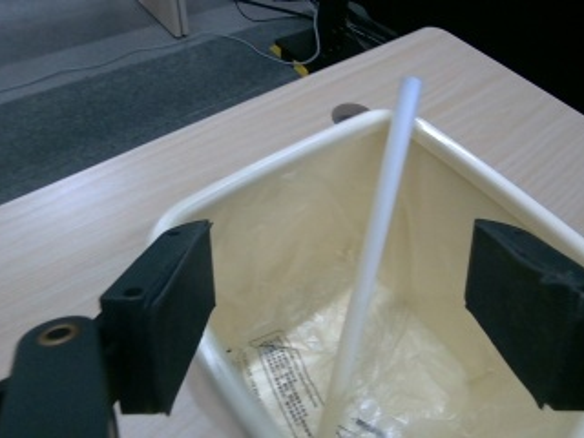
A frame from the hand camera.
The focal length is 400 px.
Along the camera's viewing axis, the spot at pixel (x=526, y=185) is 39.0 centimetres out.
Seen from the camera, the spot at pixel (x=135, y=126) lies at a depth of 131.4 centimetres.
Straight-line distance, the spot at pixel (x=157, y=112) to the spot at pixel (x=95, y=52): 42.2 centimetres.
